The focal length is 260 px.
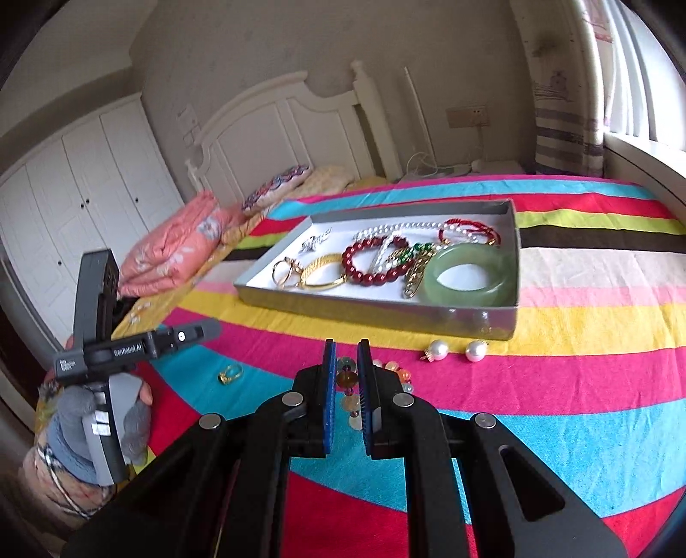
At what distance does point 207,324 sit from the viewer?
19.7 centimetres

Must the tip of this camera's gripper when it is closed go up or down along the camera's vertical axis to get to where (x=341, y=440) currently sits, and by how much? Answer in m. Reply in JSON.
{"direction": "down", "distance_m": 0.060}

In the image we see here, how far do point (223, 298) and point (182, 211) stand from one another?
108.9 centimetres

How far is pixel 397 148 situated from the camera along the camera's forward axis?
1.060 meters

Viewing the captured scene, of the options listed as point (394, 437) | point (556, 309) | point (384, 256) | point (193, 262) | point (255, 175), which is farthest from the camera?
point (255, 175)

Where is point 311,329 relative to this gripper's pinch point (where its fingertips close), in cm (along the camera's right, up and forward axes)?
(-3.1, -0.5, 10.8)

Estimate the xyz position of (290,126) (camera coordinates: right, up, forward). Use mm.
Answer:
(-276, 796, 1158)

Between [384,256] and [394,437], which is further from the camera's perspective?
[384,256]

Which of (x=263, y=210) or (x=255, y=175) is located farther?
(x=255, y=175)

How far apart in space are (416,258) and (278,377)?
0.543 feet

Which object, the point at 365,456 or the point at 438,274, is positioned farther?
the point at 438,274

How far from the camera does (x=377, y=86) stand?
0.905m

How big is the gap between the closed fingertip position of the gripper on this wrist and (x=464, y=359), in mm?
85

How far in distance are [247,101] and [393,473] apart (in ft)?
5.223

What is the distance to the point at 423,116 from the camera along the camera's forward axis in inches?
34.65

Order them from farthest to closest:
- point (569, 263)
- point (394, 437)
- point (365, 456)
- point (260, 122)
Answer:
point (260, 122), point (569, 263), point (365, 456), point (394, 437)

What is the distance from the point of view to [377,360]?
18.3cm

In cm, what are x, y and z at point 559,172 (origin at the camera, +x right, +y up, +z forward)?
(63.4, 32.8, 53.4)

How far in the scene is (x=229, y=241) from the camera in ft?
3.830

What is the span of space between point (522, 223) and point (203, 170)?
6.590 ft

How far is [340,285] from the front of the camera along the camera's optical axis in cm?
27.2

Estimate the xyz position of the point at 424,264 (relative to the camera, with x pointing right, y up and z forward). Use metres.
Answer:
(0.075, 0.018, 0.241)

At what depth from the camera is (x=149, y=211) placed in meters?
1.765

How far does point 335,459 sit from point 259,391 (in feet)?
0.302

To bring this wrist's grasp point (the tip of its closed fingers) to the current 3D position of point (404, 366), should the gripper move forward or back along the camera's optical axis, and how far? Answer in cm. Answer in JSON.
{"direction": "forward", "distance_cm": 4.3}

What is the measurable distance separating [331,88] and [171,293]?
1.179 metres

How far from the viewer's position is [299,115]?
3.609ft
